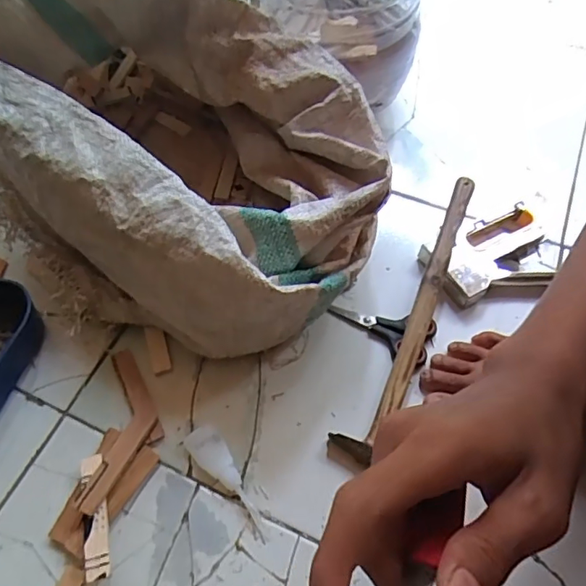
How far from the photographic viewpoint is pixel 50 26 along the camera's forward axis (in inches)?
20.14

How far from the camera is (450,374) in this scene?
50.4cm

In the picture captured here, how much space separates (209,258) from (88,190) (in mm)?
134

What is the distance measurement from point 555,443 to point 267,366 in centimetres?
31.8

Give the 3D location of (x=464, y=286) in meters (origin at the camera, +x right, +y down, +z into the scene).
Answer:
(0.178, -0.007, 0.548)

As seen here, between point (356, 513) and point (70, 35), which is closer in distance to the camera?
point (356, 513)

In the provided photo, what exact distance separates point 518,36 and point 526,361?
843mm

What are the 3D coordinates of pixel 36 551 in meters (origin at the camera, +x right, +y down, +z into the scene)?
(-0.212, 0.213, 0.430)

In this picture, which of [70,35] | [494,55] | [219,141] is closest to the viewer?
[70,35]

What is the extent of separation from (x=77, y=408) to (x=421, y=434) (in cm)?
38.0

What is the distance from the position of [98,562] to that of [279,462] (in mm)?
165

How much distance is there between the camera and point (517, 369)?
0.906 feet

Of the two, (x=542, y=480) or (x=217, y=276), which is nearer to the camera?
(x=542, y=480)

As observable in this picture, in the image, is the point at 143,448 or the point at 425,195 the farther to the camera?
the point at 425,195

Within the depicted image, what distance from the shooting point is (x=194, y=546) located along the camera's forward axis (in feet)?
1.444

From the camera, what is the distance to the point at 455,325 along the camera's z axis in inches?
21.67

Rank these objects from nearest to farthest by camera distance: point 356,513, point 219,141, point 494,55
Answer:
1. point 356,513
2. point 219,141
3. point 494,55

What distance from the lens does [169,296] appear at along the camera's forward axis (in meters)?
0.458

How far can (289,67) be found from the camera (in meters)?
0.518

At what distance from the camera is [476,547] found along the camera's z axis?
0.207m

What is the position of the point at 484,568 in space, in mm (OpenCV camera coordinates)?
(71, 102, 202)

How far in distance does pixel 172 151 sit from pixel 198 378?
313 millimetres

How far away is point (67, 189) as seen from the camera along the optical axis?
45.6 centimetres
